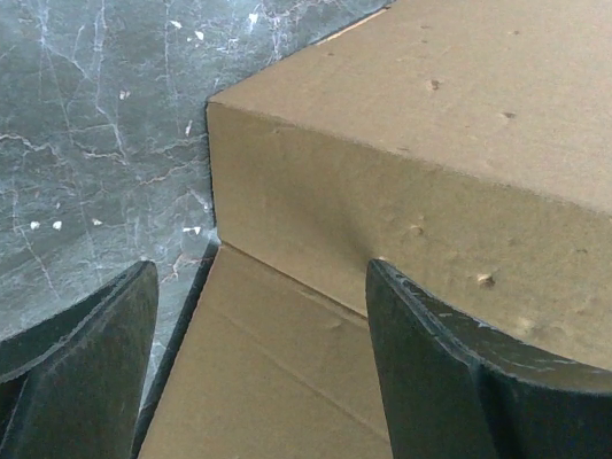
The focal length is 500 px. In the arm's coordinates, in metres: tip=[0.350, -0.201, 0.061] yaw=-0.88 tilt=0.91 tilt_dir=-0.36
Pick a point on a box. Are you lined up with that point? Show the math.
Box: at (493, 142)
Spot straight below the gripper: (153, 215)
Gap right in the image ≈ 0.045 m
Gap up in the image ≈ 0.039 m
Image right, in the arm's axes = (cos(yaw), sin(yaw)) = (cos(-0.88), sin(-0.88)) = (0.637, -0.771)
Image up, in the arm's axes = (-sin(yaw), cos(yaw)) = (0.771, 0.637)
Move = gap right × image right + gap up × image up = 0.045 × (0.637, -0.771) + 0.039 × (0.771, 0.637) = (0.059, -0.010) m
New position = tip + move = (0.350, -0.201) + (0.059, -0.010) = (0.409, -0.211) m
Length of the move = √(0.059² + (-0.010)²) = 0.060 m
Lined up (within 0.02 m)? 0.060 ≥ 0.02, so no
